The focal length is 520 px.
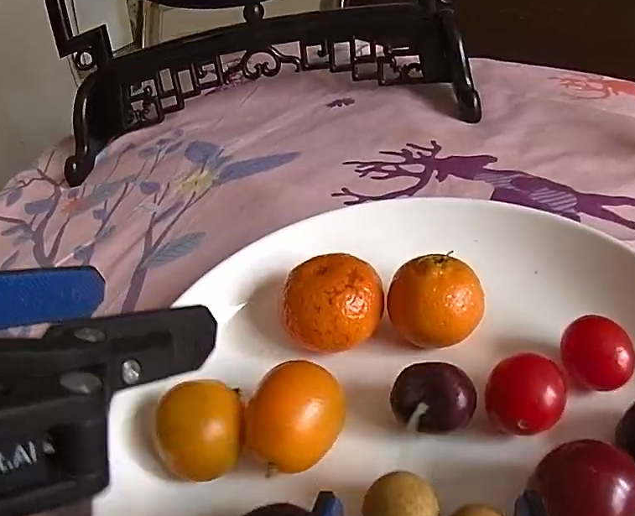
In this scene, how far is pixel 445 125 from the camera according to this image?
0.417 metres

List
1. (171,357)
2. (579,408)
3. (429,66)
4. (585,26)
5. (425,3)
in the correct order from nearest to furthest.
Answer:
(171,357) → (579,408) → (425,3) → (429,66) → (585,26)

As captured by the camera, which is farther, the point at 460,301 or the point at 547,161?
the point at 547,161

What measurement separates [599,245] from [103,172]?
0.430 metres

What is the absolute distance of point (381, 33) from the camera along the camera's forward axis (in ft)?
1.509

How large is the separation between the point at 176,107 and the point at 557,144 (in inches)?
14.43

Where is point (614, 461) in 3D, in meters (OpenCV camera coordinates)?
(0.087, 0.058, 0.126)

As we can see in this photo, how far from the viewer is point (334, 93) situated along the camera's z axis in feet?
1.683

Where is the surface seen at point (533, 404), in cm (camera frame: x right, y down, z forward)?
(7.5, 5.0, 16.3)

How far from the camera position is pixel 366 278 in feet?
0.704

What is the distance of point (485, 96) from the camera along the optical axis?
18.43 inches

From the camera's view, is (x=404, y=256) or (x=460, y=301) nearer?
(x=460, y=301)

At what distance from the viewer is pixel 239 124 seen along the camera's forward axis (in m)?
0.476

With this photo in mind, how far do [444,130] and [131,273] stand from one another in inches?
10.31

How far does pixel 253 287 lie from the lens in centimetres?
24.4

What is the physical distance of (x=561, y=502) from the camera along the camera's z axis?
0.127m

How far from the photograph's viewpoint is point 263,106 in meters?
0.510

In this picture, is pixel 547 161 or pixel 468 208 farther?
pixel 547 161

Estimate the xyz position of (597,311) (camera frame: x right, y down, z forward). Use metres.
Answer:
(0.127, 0.021, 0.211)

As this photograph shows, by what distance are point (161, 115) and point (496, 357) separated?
440 mm

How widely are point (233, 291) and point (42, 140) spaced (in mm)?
1339

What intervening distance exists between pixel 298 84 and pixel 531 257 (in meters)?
0.384

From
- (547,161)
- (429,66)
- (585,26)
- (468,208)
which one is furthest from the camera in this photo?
(585,26)
